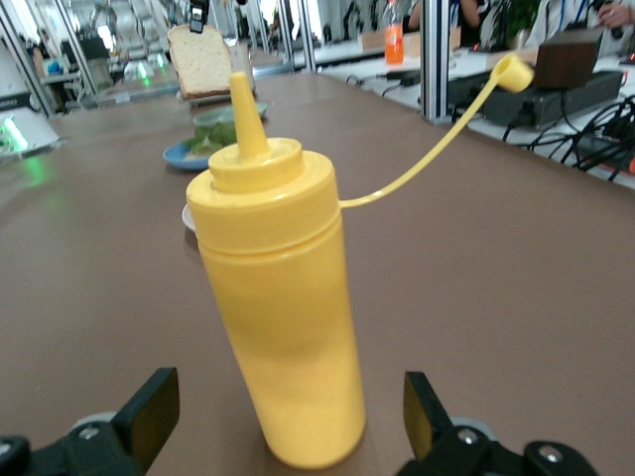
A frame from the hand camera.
> distance camera the spot at pixel <337, 377>
Approximately 7.2 inches.
> Calculate the distance from the spot at pixel <532, 237> to the spot at pixel <486, 348>.
Somewhere around 6.4 inches.
> Give an estimate of the distance between the spot at pixel <193, 427> and the spot at pixel <337, 377>.
4.9 inches or so.
> Estimate how far from the lens the spot at pixel <532, 237> is.
14.9 inches from the camera.
